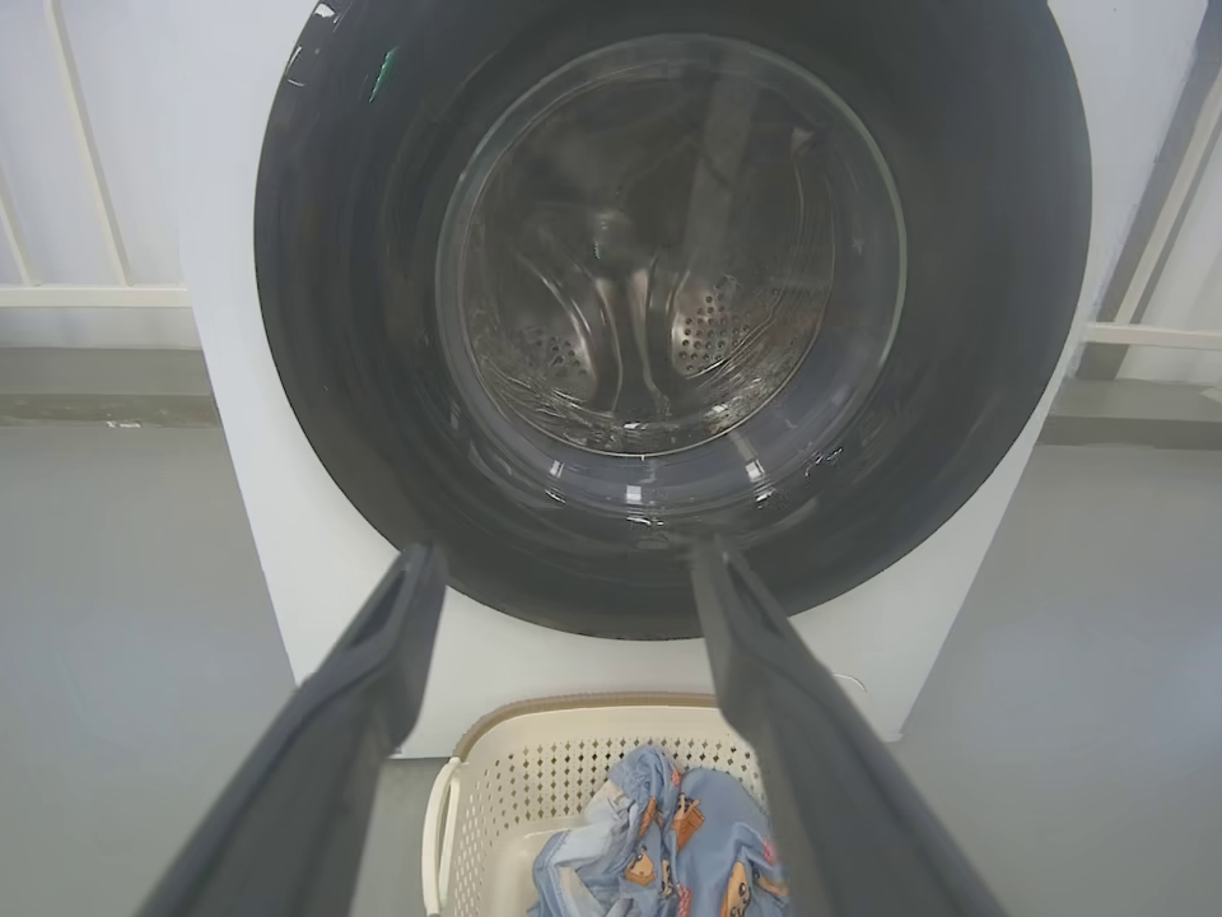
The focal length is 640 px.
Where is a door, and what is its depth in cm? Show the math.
Position in the image: (993, 254)
Endpoints: (265, 320), (1071, 320)
Apparent size = 1071 - 265 = 806 px
True size ≈ 47.1 cm
Depth = focal length × true size / apparent size = 640 × 47.1 / 806 = 37.4 cm
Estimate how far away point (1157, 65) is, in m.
0.359
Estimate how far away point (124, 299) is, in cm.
113.9
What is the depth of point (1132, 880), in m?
0.526
